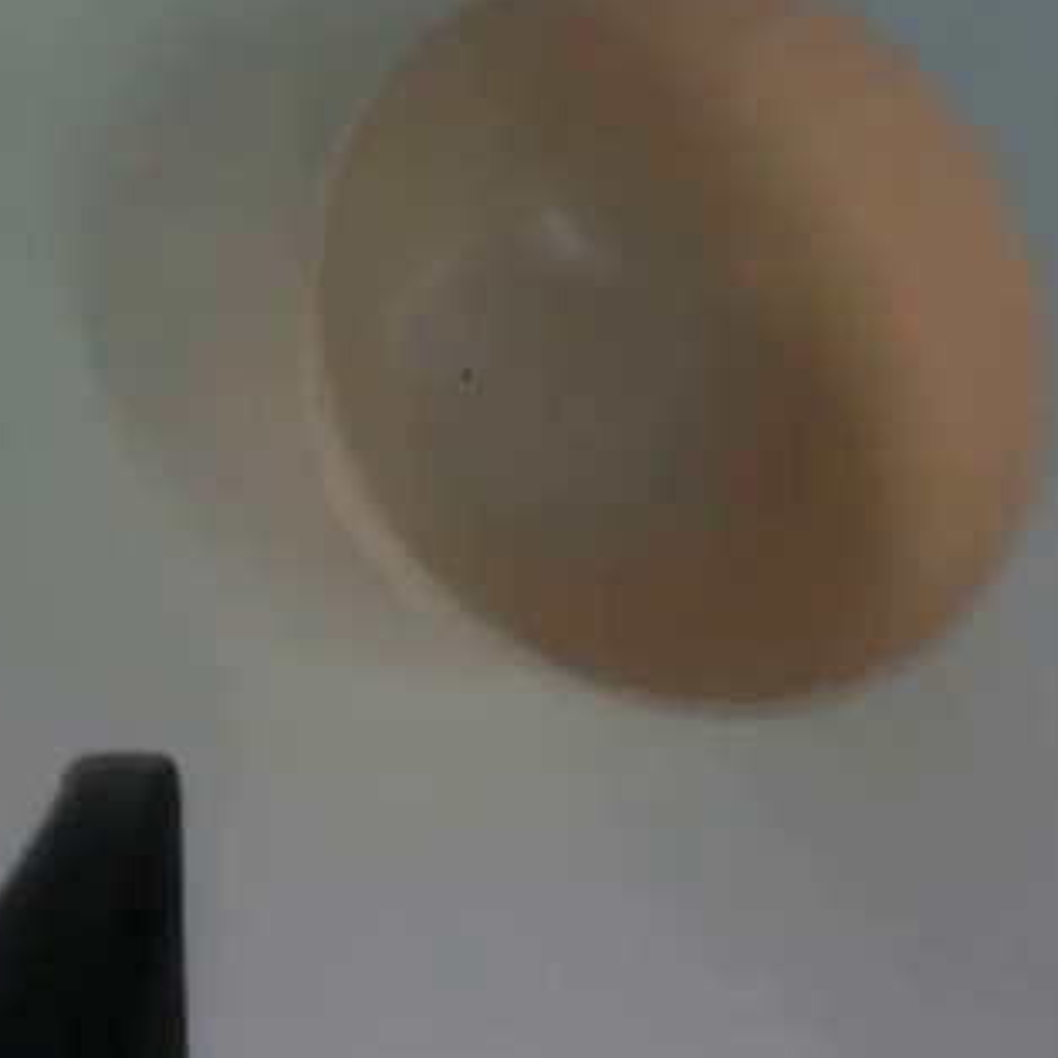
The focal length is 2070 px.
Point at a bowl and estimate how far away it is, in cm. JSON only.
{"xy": [681, 322], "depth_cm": 44.8}
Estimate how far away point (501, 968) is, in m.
0.406
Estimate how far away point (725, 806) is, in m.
0.426
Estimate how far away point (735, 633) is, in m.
0.400
